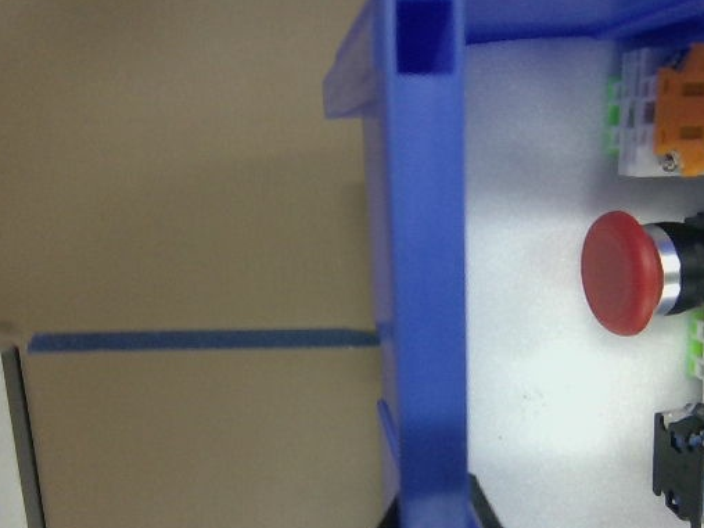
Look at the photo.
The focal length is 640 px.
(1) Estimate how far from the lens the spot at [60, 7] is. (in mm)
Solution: 293
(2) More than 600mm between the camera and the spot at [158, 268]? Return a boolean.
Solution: false
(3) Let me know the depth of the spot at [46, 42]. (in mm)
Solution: 296
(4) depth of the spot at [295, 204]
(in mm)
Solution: 306
